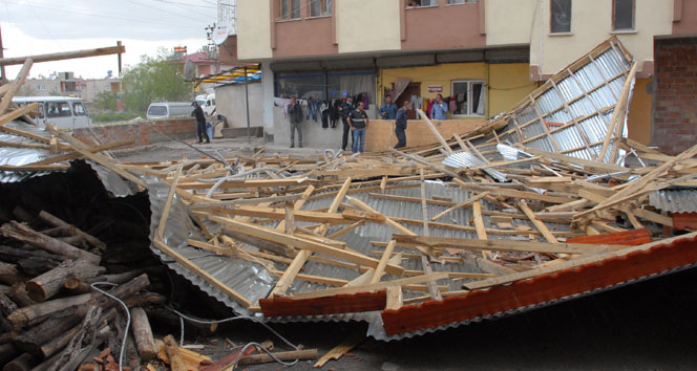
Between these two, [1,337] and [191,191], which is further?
[191,191]

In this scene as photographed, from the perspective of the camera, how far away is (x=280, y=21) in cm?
2142

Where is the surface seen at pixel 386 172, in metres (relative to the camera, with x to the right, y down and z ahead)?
(0.58, -0.20, 9.26)

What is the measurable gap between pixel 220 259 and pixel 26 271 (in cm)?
172

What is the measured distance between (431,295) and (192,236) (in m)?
2.71

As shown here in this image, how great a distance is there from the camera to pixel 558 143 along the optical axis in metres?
11.4

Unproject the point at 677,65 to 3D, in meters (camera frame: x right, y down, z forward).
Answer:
(8.80, -3.21, 16.39)

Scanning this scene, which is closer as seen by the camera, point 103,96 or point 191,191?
point 191,191

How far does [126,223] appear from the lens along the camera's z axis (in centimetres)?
682

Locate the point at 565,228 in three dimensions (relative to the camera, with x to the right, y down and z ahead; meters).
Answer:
(2.49, 0.50, 7.03)

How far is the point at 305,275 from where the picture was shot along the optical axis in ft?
19.7

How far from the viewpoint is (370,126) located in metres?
18.7

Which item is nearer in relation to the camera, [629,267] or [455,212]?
[629,267]

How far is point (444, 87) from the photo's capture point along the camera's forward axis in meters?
19.9

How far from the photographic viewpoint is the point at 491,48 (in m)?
18.5

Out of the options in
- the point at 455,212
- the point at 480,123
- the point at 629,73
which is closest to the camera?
the point at 455,212

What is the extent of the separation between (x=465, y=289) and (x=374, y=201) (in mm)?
3714

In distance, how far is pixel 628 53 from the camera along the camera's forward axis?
12672 millimetres

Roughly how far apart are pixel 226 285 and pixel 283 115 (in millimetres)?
17910

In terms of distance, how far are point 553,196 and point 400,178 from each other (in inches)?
89.2

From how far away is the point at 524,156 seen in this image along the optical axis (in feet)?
34.5

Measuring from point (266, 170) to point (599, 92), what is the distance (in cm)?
692

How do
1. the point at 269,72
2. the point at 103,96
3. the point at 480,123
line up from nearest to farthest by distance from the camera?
the point at 480,123, the point at 269,72, the point at 103,96
